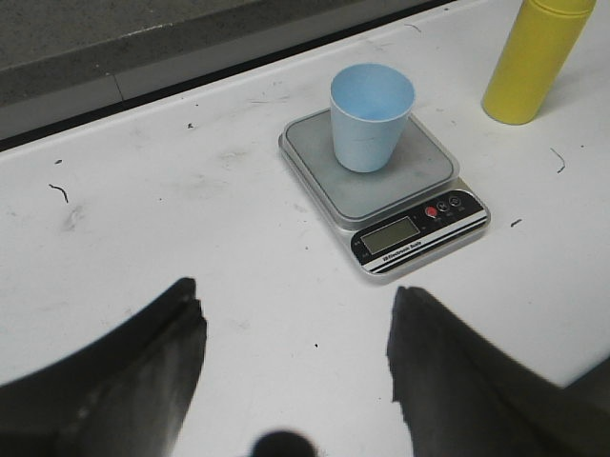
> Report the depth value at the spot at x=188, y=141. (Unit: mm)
approximately 537 mm
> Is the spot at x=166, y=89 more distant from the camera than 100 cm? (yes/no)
no
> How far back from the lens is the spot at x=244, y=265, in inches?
approximately 17.5 in
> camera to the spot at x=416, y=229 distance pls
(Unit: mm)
approximately 443 mm
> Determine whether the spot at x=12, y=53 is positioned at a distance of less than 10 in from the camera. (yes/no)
no
